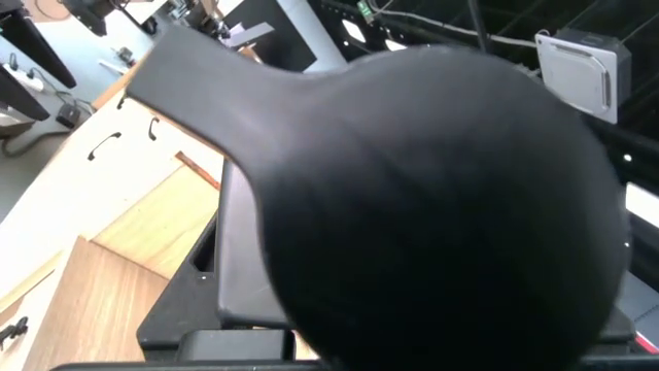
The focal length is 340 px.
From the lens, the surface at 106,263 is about 64.8 centimetres away.
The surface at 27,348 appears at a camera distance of 44.8 centimetres.
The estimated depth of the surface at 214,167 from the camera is 71.6 centimetres.
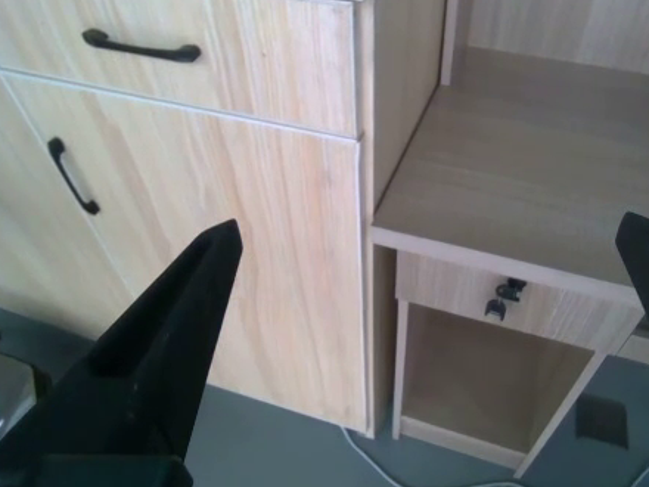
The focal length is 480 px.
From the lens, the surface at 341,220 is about 55.2 centimetres away.
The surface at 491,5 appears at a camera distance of 72.4 centimetres.
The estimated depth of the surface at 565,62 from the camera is 73.1 centimetres.
